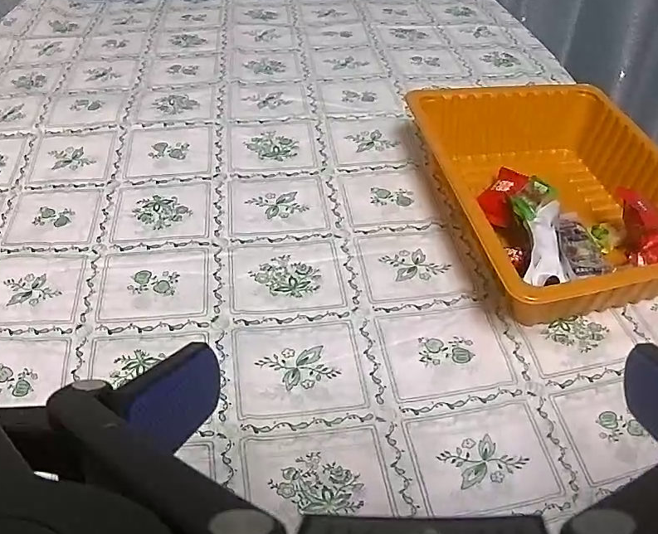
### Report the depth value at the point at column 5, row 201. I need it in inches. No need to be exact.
21 inches.

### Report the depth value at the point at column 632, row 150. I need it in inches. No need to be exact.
21 inches.

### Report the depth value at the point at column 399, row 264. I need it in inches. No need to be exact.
19 inches.

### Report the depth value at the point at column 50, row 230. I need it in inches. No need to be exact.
20 inches.

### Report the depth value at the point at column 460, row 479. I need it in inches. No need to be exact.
14 inches.

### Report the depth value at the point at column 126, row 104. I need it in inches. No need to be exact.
25 inches.

